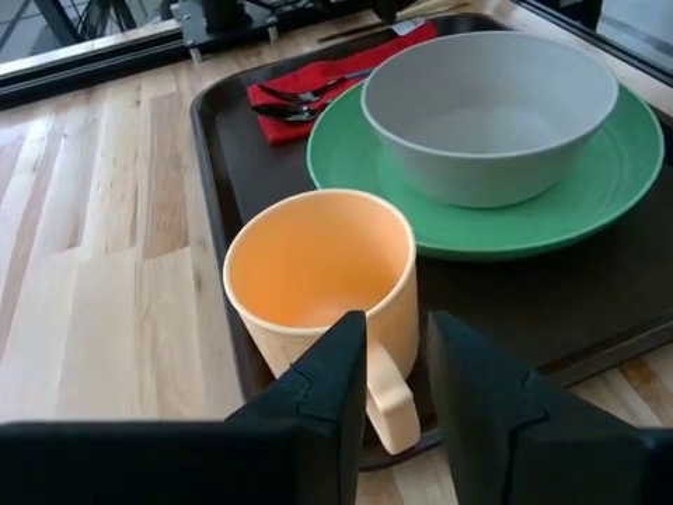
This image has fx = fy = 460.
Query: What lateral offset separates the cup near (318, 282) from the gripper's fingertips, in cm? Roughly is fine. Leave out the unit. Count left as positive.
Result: 4
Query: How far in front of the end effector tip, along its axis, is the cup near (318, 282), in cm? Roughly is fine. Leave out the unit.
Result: 15
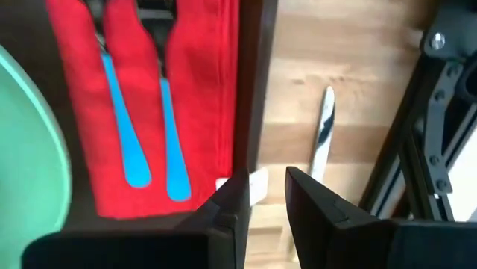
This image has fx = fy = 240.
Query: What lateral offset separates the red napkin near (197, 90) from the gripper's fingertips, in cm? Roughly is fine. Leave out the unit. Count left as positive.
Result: 4
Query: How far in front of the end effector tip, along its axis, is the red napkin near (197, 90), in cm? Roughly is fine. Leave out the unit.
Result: 8
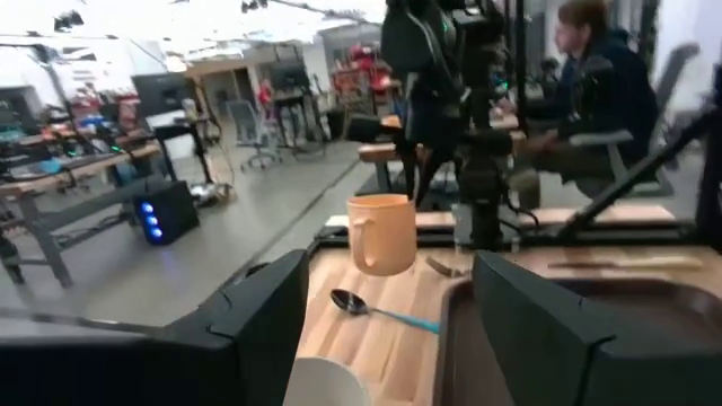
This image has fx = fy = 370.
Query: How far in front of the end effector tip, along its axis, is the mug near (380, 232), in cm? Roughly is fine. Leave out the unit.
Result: 29
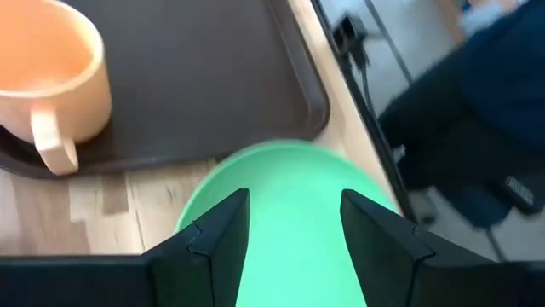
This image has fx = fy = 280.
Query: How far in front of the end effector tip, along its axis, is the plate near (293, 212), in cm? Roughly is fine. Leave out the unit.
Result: 17
